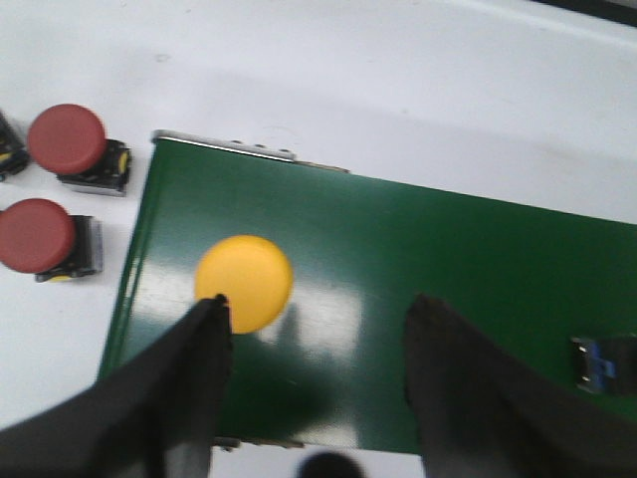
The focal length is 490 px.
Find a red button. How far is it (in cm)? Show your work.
Pixel: (36, 228)
Endpoints: (37, 199), (37, 272)
Size in pixels = 272 - 199 = 73 px
Physical size ≈ 3.6 cm
Depth = focal length · physical size / size in pixels = 490 · 3.6 / 73 = 24.2 cm
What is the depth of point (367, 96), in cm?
36.2
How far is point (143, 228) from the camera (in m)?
0.258
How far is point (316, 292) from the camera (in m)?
0.266
